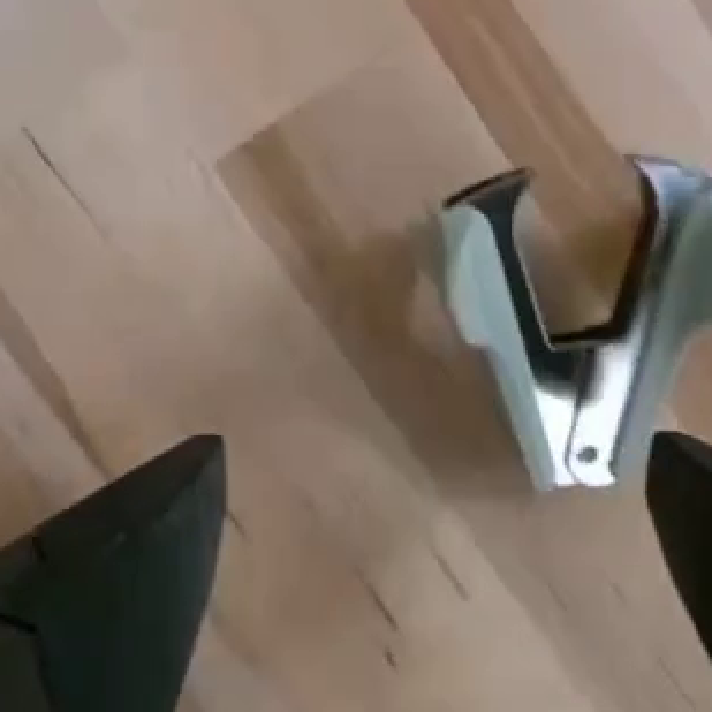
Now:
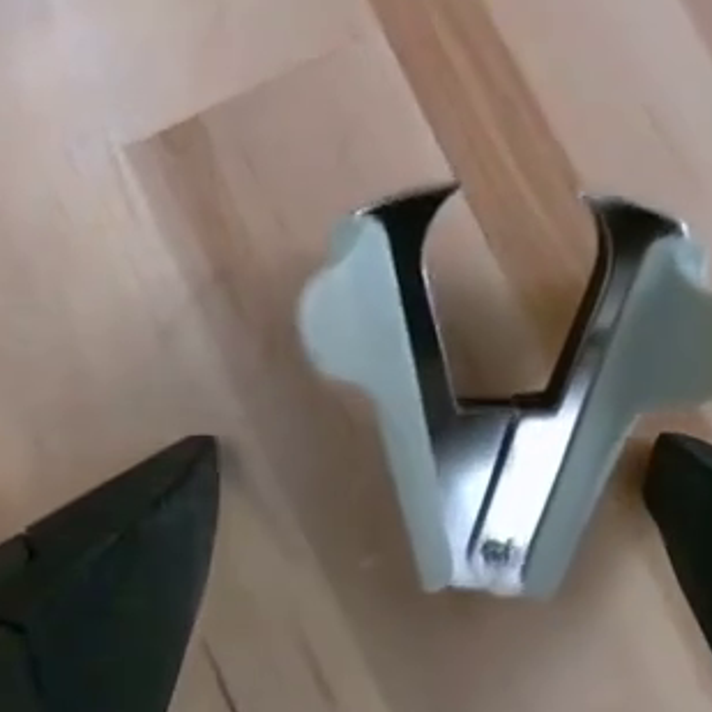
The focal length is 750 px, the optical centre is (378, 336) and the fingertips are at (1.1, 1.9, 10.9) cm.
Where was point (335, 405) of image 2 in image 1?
[430, 355]
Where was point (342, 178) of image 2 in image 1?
[414, 168]
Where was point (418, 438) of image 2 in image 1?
[524, 378]
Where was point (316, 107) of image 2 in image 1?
[379, 109]
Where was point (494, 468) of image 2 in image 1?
[579, 389]
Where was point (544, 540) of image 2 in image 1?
[626, 439]
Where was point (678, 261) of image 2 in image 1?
out of view
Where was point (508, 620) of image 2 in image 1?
[601, 503]
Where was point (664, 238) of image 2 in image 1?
[704, 192]
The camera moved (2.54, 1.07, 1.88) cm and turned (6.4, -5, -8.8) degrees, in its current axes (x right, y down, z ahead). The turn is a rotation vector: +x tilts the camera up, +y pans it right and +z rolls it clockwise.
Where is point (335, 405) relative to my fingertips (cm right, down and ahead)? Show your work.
In image 1: (430, 355)
Lens distortion: small
Without the rotation = (430, 355) rotated by (-6.4, 5, 8.8) degrees = (487, 453)
Disparity in x = 487 − 335 = 152 px
Pixels from centre = 487 − 378 = 109 px
Depth = (focal length × move right − pixels from centre × move ahead) ÷ disparity = (750 × 2.54 − 109 × 1.88) ÷ 152 = (1905 − 204.92) ÷ 152 = 1700.08 ÷ 152 = 11.2 cm
Right of the camera = (x − centre x) × depth ÷ focal length = (335 − 378) × 11.2 ÷ 750 = -0.6 cm
Down from the camera = (y − centre y) × depth ÷ focal length = (405 − 336) × 11.2 ÷ 750 = 1.0 cm
From the fingertips = (right, down, depth) − fingertips = (-0.6, 1.0, 11.2) − (1.1, 1.9, 10.9) = (-1.7, -0.9, 0.3) cm
If I closed now, would that point be between the fingertips? maybe
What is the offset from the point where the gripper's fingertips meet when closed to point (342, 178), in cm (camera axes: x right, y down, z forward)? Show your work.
In image 1: (414, 168)
Lens distortion: small
Without the rotation = (414, 168) rotated by (-6.4, 5, 8.8) degrees = (497, 265)
Disparity in x = 497 − 342 = 155 px
Pixels from centre = 497 − 378 = 119 px
Depth = (focal length × move right − pixels from centre × move ahead) ÷ disparity = (750 × 2.54 − 119 × 1.88) ÷ 155 = (1905 − 223.72) ÷ 155 = 1681.28 ÷ 155 = 10.8 cm
Right of the camera = (x − centre x) × depth ÷ focal length = (342 − 378) × 10.8 ÷ 750 = -0.5 cm
Down from the camera = (y − centre y) × depth ÷ focal length = (178 − 336) × 10.8 ÷ 750 = -2.3 cm
From the fingertips = (right, down, depth) − fingertips = (-0.5, -2.3, 10.8) − (1.1, 1.9, 10.9) = (-1.6, -4.2, -0.1) cm
If I closed now, would that point be between the fingertips? no
